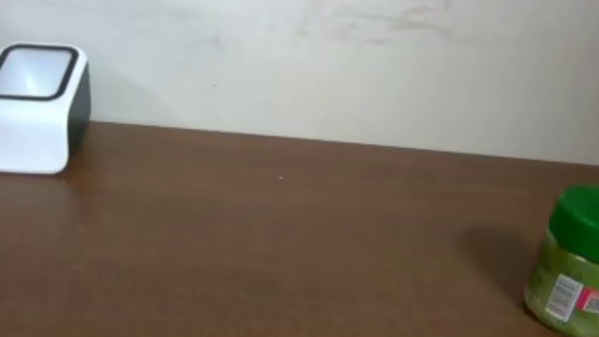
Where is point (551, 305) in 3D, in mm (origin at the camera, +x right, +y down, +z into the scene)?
(167, 91, 373)

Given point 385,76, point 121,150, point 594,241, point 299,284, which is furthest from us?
point 385,76

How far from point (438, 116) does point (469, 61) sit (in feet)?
0.214

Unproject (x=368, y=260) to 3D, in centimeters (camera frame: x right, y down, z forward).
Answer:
(5.3, 7.1, 43.2)

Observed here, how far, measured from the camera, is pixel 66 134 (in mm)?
491

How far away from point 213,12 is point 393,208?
0.271m

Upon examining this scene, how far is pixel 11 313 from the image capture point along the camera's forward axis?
33.8cm

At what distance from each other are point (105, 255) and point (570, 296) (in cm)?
32.2

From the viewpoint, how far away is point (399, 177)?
567 millimetres

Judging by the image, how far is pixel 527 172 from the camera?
23.86 inches

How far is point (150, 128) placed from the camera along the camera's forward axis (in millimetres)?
622

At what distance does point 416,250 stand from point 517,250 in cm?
8.8

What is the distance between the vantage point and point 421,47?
593 millimetres

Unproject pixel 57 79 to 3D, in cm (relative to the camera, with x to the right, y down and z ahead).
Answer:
(-22.7, -8.3, 51.5)

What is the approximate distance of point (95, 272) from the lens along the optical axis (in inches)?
15.05

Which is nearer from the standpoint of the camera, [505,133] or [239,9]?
[239,9]

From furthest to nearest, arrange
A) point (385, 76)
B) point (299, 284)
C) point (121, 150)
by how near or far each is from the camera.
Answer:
point (385, 76) > point (121, 150) > point (299, 284)

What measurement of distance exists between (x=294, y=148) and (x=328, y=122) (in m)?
0.054

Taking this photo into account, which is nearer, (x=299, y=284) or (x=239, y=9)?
(x=299, y=284)

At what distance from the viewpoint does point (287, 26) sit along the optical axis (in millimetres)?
584

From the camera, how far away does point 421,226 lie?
48.7 cm

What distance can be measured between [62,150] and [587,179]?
53.4cm
